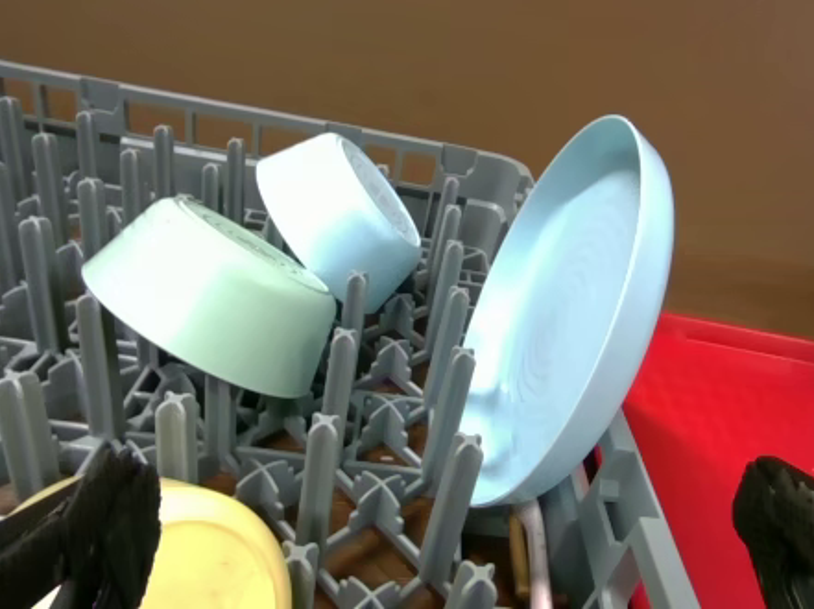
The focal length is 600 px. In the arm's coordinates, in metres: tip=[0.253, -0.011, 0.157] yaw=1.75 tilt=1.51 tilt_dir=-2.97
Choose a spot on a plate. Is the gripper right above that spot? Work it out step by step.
Plate: pixel (571, 314)
Spot straight below the gripper: below the picture
Offset right in the picture ≈ 0.075 m
Offset up in the picture ≈ 0.183 m
Picture right, in the arm's axes = (cos(yaw), sin(yaw)) = (cos(1.75), sin(1.75)) = (-0.178, 0.984)
Picture up, in the arm's axes = (-sin(yaw), cos(yaw)) = (-0.984, -0.178)
Move = offset right · picture right + offset up · picture up = 0.075 · (-0.178, 0.984) + 0.183 · (-0.984, -0.178) = (-0.193, 0.041) m
Target = tip + move = (0.253, -0.011) + (-0.193, 0.041) = (0.060, 0.030) m
Length of the move = √((-0.193)² + 0.041²) = 0.197 m
Lined up (within 0.02 m)? 0.197 ≥ 0.02, so no
